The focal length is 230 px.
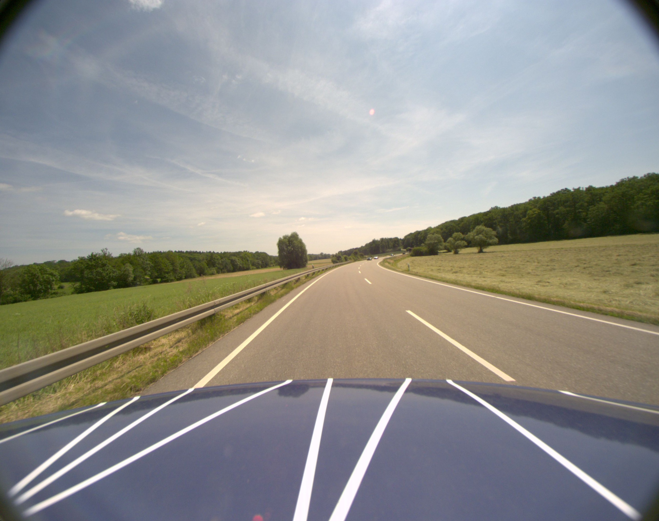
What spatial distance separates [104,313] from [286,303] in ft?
46.7

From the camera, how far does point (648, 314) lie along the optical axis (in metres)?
8.18

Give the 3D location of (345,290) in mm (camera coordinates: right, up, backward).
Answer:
(817, -1504, -12725)

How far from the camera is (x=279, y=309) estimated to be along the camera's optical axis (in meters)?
8.08

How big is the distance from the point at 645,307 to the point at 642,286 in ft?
20.1

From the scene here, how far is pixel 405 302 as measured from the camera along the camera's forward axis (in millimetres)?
8952

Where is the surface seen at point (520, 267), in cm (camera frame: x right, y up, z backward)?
(2322, -55, -2833)

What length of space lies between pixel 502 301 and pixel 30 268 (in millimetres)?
110253

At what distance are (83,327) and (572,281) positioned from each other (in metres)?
28.2

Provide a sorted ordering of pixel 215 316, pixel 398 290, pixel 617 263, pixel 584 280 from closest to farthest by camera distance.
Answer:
pixel 215 316
pixel 398 290
pixel 584 280
pixel 617 263

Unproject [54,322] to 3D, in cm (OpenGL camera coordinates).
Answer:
(-1561, -337, -1305)

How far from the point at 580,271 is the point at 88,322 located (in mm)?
35720

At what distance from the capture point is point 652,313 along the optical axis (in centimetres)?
819

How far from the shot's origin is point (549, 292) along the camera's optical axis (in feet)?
43.0

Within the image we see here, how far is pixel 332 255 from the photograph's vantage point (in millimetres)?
79076

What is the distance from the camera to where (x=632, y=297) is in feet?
34.4

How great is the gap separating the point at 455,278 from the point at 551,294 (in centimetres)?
1053

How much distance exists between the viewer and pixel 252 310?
8009 millimetres

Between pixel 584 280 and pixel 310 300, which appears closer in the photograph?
pixel 310 300

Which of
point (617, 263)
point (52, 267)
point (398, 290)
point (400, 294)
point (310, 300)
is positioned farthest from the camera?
point (52, 267)

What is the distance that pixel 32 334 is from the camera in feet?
34.5

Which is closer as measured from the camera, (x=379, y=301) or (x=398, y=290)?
(x=379, y=301)

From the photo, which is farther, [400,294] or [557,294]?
[557,294]
